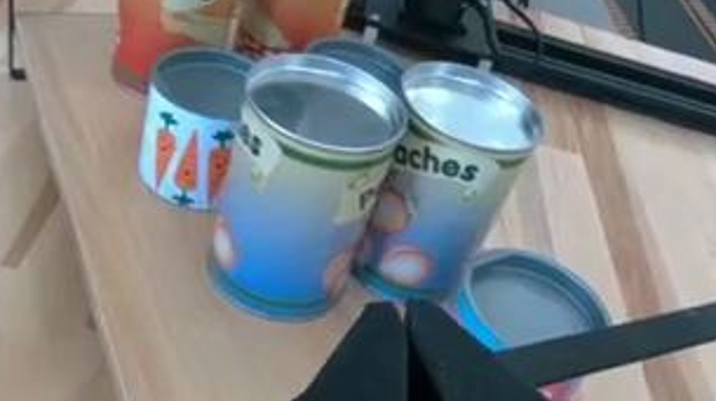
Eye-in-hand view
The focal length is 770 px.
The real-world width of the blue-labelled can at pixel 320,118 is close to 58 mm.
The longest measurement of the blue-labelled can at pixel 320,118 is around 116 mm.
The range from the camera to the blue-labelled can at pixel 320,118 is 299 mm.
